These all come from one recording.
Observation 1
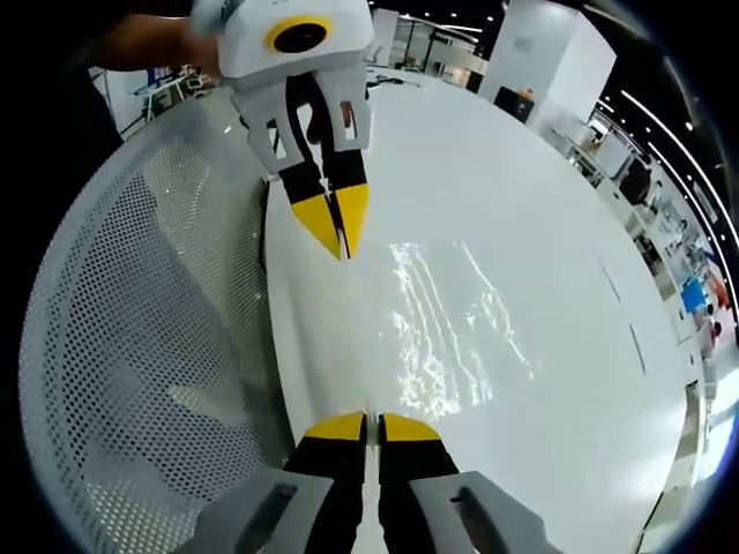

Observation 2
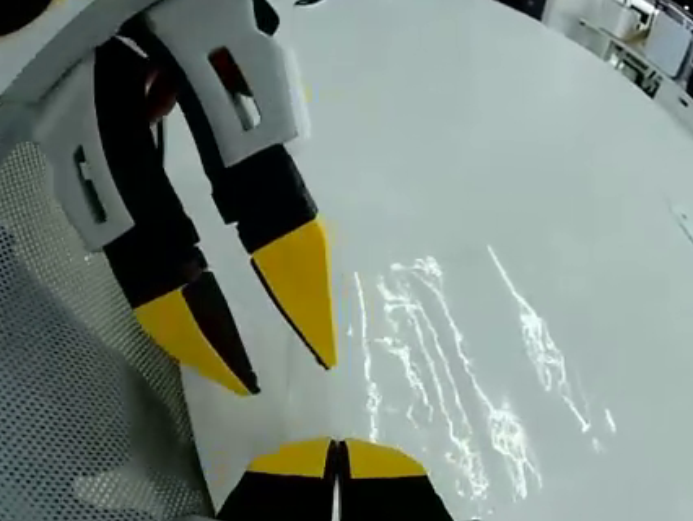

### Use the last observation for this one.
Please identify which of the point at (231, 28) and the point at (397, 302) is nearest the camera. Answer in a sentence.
It's the point at (231, 28).

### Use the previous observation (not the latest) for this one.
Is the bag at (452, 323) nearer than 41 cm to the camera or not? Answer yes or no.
yes

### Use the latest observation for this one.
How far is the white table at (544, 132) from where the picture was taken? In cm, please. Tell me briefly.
36.2 cm.

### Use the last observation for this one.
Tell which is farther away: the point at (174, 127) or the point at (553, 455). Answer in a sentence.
The point at (174, 127) is further away.

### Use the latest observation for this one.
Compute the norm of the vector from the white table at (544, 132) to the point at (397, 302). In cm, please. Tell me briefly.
Around 32.4 cm.

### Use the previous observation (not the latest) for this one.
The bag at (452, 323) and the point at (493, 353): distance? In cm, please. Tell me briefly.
About 5.1 cm, straight-line.

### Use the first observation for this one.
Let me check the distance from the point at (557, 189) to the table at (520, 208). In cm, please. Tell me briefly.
Straight line: 28.5 cm.

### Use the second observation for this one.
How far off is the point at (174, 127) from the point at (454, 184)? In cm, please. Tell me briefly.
29.1 cm

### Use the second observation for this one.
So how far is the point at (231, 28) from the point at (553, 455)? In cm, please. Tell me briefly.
roughly 25.4 cm

